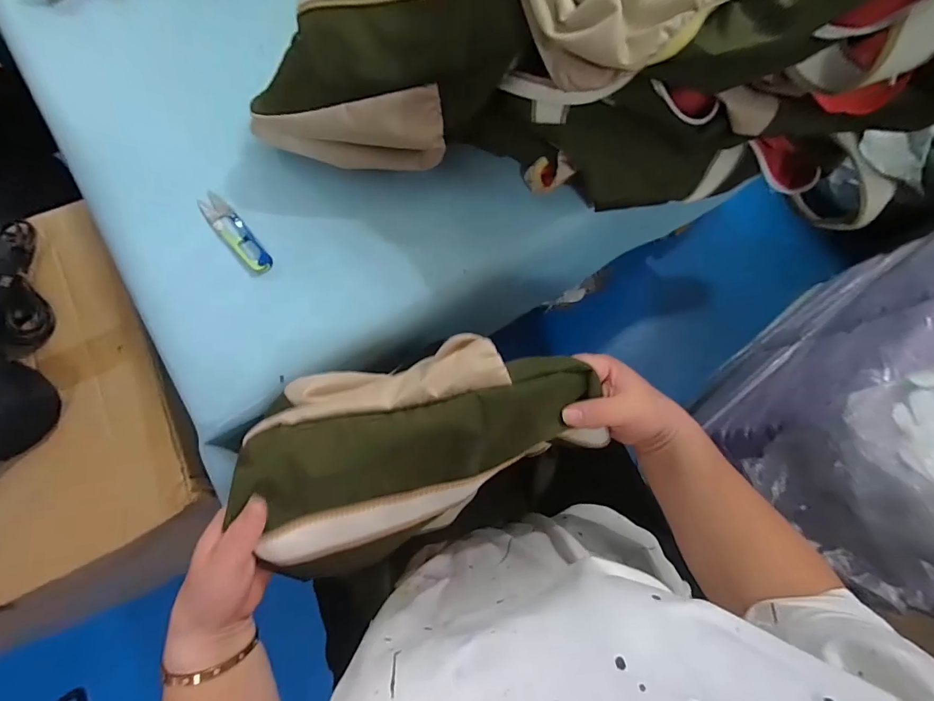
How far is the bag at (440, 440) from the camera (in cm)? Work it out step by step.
Opposite edges: (229, 493), (600, 394)
True size ≈ 30.1 cm
Size in pixels = √((600 - 229)² + (493 - 394)²) = 384 px
Focal length ≈ 430 px
Depth = focal length · true size / size in pixels = 430 · 30.1 / 384 = 33.7 cm
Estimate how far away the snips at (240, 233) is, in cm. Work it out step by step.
Opposite edges: (205, 198), (267, 271)
True size ≈ 10.2 cm
Size in pixels = √((267 - 205)² + (271 - 198)²) = 96 px
Depth = focal length · true size / size in pixels = 430 · 10.2 / 96 = 45.7 cm
